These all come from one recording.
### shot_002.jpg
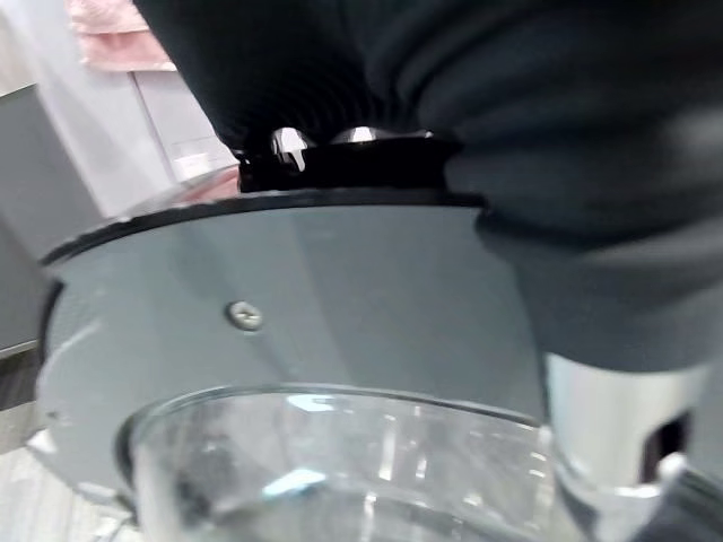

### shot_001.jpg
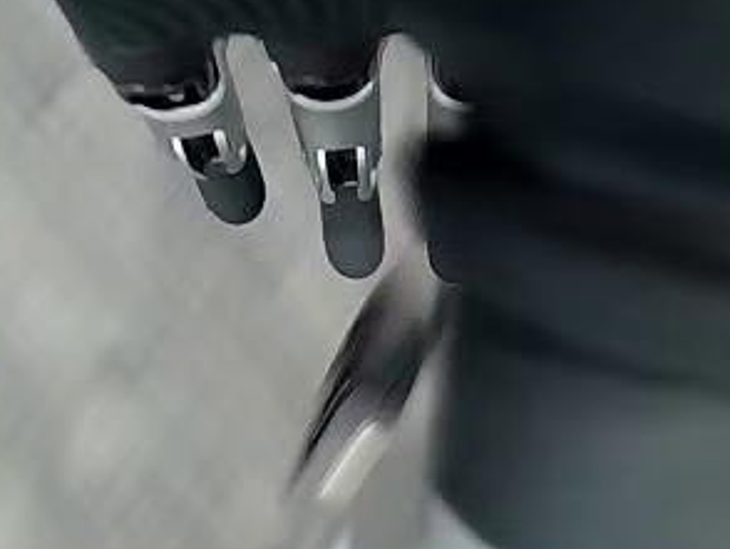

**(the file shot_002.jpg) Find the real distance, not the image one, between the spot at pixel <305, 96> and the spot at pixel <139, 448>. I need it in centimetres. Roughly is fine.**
15 cm

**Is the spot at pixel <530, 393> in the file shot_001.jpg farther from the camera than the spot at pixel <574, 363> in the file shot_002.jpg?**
yes

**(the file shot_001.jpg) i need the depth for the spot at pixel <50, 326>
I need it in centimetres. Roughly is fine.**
61 cm

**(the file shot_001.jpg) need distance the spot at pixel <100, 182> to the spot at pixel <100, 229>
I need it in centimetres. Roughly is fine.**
4 cm

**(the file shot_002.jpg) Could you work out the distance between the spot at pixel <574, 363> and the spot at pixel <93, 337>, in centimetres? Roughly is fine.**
14 cm

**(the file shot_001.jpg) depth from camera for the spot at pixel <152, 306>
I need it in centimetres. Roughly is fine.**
60 cm

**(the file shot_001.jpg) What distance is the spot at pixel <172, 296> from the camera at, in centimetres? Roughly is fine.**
60 cm

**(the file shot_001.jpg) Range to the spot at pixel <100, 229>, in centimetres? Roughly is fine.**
61 cm

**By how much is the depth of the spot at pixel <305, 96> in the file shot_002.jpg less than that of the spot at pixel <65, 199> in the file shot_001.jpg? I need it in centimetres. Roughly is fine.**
55 cm

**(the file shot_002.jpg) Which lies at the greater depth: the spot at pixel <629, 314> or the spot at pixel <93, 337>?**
the spot at pixel <93, 337>

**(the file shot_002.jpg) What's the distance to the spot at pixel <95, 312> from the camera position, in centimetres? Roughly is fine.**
11 cm

